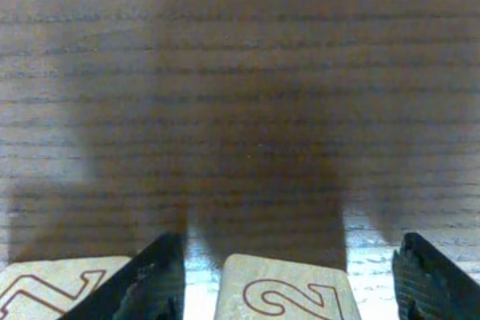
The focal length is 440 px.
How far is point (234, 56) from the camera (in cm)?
9.3
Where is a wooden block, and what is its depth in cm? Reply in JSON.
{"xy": [288, 304], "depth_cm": 8.6}
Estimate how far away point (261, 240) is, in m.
0.101
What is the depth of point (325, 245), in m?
0.102
